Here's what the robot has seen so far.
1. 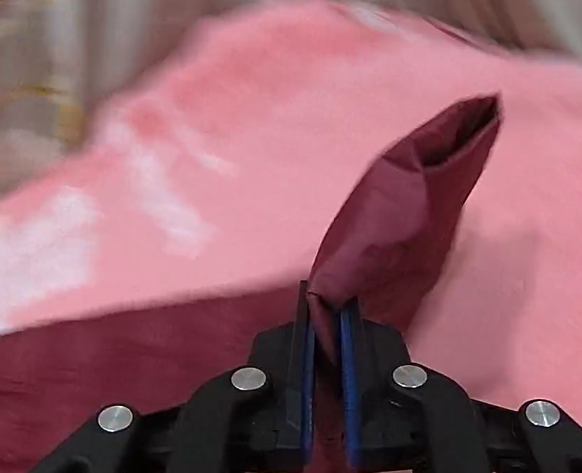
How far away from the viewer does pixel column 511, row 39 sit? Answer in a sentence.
In this image, the depth of pixel column 511, row 39 is roughly 0.486 m.
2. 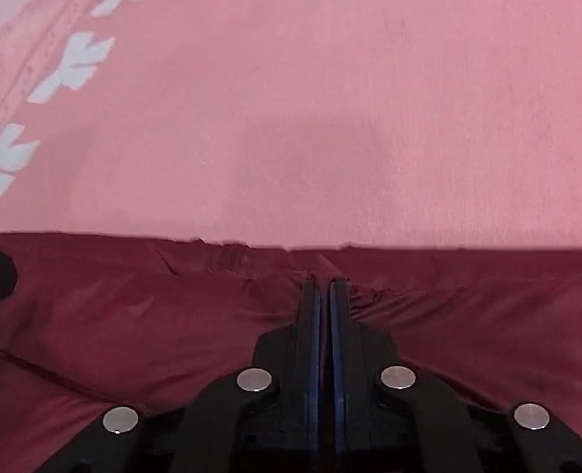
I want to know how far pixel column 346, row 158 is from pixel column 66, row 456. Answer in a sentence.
In the real scene, pixel column 346, row 158 and pixel column 66, row 456 are separated by 0.208 m, point to point.
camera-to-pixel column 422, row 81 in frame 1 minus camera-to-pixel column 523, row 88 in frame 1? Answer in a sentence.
The depth gap between pixel column 523, row 88 in frame 1 and the farther pixel column 422, row 81 in frame 1 is 0.052 m.
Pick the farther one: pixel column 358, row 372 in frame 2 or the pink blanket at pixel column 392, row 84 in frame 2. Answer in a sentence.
Of pixel column 358, row 372 in frame 2 and the pink blanket at pixel column 392, row 84 in frame 2, the more distant from the viewpoint is the pink blanket at pixel column 392, row 84 in frame 2.
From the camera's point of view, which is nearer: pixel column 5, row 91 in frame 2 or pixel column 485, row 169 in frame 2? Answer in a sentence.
Weighing pixel column 5, row 91 in frame 2 against pixel column 485, row 169 in frame 2 for camera distance, the nearer is pixel column 485, row 169 in frame 2.
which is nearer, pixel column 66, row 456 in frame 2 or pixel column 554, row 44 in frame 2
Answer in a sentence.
The nearer to the camera, of pixel column 66, row 456 in frame 2 and pixel column 554, row 44 in frame 2, is pixel column 66, row 456 in frame 2.
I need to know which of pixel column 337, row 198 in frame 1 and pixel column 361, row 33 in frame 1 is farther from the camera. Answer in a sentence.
Depth comparison of pixel column 337, row 198 in frame 1 and pixel column 361, row 33 in frame 1: the farther is pixel column 361, row 33 in frame 1.
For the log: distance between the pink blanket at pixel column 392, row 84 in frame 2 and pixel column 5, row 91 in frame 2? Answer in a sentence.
From the pink blanket at pixel column 392, row 84 in frame 2 to pixel column 5, row 91 in frame 2 it is 0.447 m.
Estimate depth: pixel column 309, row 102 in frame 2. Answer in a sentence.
Pixel column 309, row 102 in frame 2 has a depth from the camera of 0.268 m.
